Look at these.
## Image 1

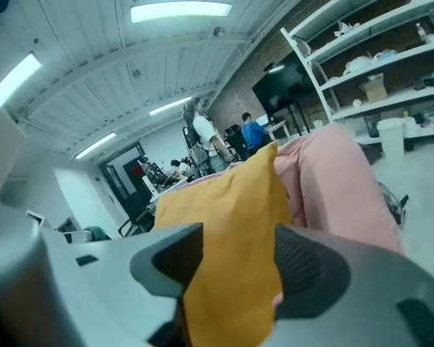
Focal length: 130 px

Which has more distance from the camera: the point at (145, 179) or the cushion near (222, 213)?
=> point at (145, 179)
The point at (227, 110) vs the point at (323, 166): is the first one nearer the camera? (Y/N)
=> N.
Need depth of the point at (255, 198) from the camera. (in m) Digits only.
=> 0.189
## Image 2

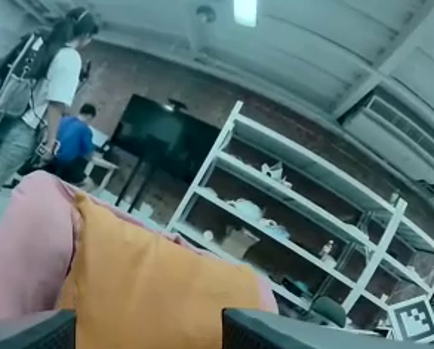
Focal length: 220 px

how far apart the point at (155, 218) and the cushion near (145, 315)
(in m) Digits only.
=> 2.709
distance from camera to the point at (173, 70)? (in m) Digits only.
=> 3.160
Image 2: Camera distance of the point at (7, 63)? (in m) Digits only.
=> 0.758
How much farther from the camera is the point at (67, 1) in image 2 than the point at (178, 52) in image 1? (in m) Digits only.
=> 0.722
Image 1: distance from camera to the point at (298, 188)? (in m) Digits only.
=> 0.257
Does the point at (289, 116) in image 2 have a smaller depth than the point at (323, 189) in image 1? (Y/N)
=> N.
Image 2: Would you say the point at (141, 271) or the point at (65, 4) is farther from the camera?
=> point at (65, 4)
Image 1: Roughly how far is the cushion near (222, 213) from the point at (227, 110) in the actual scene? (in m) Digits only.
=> 4.463
